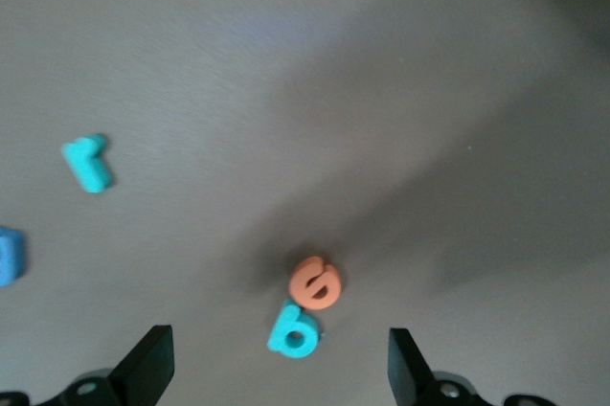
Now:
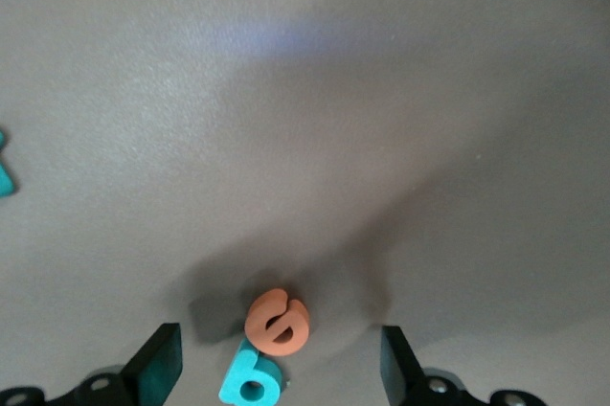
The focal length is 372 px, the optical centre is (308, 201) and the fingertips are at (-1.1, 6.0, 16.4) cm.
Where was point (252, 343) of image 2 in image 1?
[295, 299]
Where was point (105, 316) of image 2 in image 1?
[176, 281]
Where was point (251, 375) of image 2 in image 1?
[294, 326]
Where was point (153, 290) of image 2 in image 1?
[214, 258]
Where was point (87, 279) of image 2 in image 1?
[164, 252]
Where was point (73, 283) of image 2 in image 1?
[153, 256]
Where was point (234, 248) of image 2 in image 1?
[279, 222]
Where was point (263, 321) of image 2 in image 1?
[304, 281]
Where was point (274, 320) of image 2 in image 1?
[313, 280]
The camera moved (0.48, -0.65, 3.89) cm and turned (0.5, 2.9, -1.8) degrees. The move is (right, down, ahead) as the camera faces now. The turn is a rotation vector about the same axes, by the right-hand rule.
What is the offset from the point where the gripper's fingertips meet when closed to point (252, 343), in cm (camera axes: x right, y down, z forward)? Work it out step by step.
Match in image 1: (295, 299)
Lens distortion: small
With the camera's turn undone = (295, 299) rotated by (-0.5, -2.9, 1.8) degrees = (273, 302)
Shift in y = 302 - 343 = -41 px
Pixels from centre = 302 - 201 = 101 px
Depth = (focal length * move down - pixels from centre * move ahead) / shift = (372 * (-0.65) - 101 * 3.89) / (-41) = (-241.8 - 392.89) / (-41) = -634.69 / (-41) = 15.5 cm
Right of the camera = (x - centre x) * depth / focal length = (252 - 308) * 15.5 / 372 = -2.3 cm
Down from the camera = (y - centre y) * depth / focal length = (343 - 201) * 15.5 / 372 = 5.9 cm
Offset = (right, down, depth) - fingertips = (-2.3, 5.9, 15.5) - (-1.1, 6.0, 16.4) = (-1.2, -0.1, -0.9) cm
Would the fingertips close on that exact spot? yes
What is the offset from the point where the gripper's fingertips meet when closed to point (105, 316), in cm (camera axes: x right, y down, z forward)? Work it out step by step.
Match in image 1: (176, 281)
Lens distortion: small
With the camera's turn undone = (176, 281) rotated by (-0.5, -2.9, 1.8) degrees = (152, 281)
Shift in x = 152 - 105 = 47 px
Pixels from centre = 152 - 308 = -156 px
Depth = (focal length * move right - pixels from centre * move ahead) / shift = (372 * 0.48 - (-156) * 3.89) / 47 = (178.56 - (-606.84)) / 47 = 785.4 / 47 = 16.7 cm
Right of the camera = (x - centre x) * depth / focal length = (105 - 308) * 16.7 / 372 = -9.1 cm
Down from the camera = (y - centre y) * depth / focal length = (316 - 201) * 16.7 / 372 = 5.2 cm
Offset = (right, down, depth) - fingertips = (-9.1, 5.2, 16.7) - (-1.1, 6.0, 16.4) = (-8.0, -0.8, 0.3) cm
Would the fingertips close on that exact spot? no
